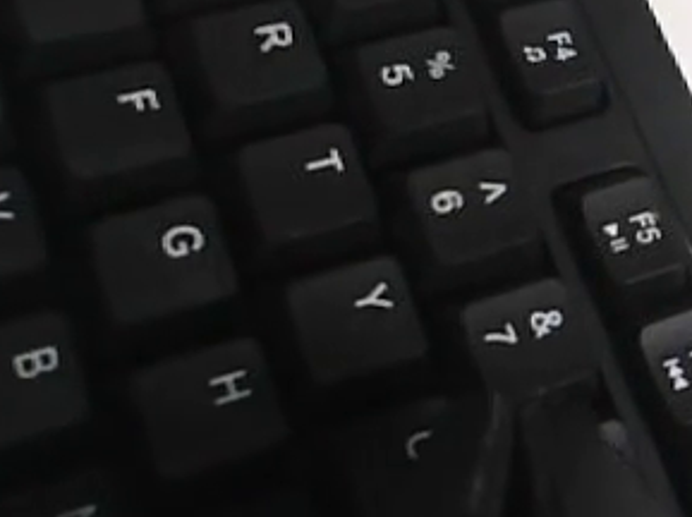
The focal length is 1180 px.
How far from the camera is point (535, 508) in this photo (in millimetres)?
92

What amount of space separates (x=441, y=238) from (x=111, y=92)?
0.043 meters

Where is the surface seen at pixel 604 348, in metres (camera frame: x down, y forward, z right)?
(0.011, 0.144, 0.032)

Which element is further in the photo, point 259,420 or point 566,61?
point 566,61

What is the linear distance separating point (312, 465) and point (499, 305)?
2.9 cm

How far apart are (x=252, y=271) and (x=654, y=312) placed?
50mm

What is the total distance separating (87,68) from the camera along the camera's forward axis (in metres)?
0.150

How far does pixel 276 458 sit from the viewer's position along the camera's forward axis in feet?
0.441

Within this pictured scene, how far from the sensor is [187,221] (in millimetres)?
142

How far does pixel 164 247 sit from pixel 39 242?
0.013 metres

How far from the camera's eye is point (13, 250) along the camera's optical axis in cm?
13.9

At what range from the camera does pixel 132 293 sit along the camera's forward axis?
13.8 centimetres

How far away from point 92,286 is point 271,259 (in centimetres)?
2.0

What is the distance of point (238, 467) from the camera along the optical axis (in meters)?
0.133

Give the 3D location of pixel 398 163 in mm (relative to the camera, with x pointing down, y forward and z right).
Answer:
(-12, 151, 7)

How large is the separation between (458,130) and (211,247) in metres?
0.035

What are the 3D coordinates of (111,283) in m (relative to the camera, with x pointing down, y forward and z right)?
(0.003, 0.138, -0.026)

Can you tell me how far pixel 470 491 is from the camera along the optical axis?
0.093m

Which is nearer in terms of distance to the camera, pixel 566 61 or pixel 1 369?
pixel 1 369

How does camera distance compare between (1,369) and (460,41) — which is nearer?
(1,369)

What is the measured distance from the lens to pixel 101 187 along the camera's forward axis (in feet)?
0.469
